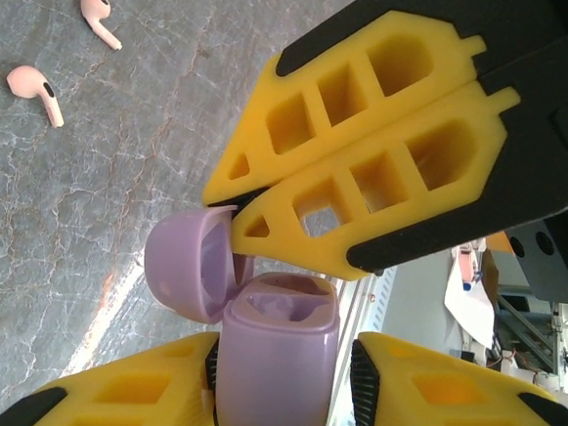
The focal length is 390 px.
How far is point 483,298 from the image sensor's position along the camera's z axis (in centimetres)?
84.1

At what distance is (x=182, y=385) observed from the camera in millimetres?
67

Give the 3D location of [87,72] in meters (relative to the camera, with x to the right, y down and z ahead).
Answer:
(-0.115, -0.082, 0.223)

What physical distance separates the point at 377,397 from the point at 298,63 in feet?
0.216

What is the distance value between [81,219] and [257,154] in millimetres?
176

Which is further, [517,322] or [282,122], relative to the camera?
[517,322]

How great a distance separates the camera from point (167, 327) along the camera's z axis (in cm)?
26.0

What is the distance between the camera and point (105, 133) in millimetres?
230

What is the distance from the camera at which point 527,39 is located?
0.062 meters

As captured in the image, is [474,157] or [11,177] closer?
[474,157]

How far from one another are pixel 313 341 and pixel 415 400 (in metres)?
0.018

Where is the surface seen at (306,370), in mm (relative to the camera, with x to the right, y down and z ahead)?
(4, 26, 64)

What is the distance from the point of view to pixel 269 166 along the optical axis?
0.080 m

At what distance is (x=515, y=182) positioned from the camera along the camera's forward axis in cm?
6.1

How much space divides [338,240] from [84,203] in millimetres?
192

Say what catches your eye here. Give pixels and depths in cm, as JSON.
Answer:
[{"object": "lilac charging case", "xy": [275, 372], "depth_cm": 6.3}]

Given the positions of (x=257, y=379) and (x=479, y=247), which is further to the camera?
(x=479, y=247)

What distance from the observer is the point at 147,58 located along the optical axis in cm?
25.5
